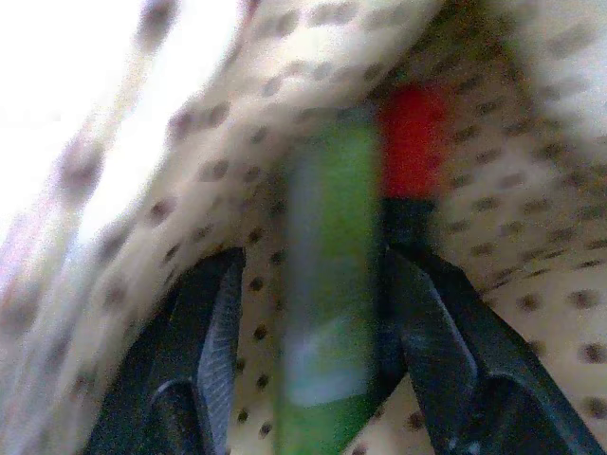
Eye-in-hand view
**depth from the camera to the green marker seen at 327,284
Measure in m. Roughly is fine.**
approximately 0.09 m

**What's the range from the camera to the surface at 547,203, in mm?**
approximately 93 mm

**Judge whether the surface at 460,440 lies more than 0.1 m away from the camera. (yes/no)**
no

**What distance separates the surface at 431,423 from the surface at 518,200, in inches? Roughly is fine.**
approximately 2 in

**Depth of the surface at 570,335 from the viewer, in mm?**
approximately 75 mm

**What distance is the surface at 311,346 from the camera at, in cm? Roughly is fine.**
approximately 9 cm

